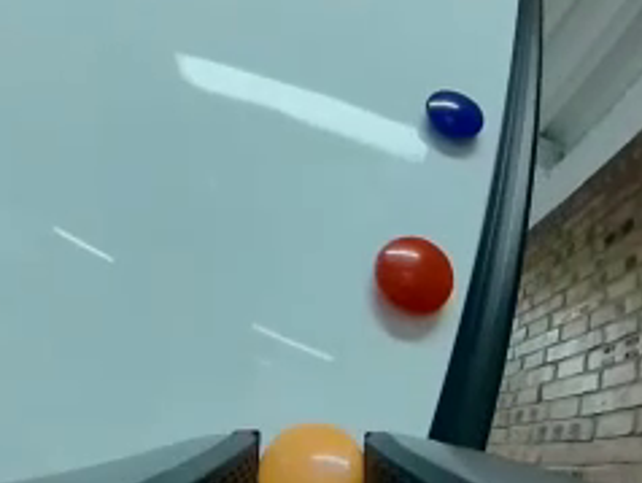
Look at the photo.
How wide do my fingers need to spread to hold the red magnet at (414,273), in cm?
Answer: I'd say 3.0 cm.
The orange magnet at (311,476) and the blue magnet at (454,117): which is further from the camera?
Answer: The blue magnet is further.
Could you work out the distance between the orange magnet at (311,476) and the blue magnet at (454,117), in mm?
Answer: About 163 mm apart.
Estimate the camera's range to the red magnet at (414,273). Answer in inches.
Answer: I'd say 5.6 in.
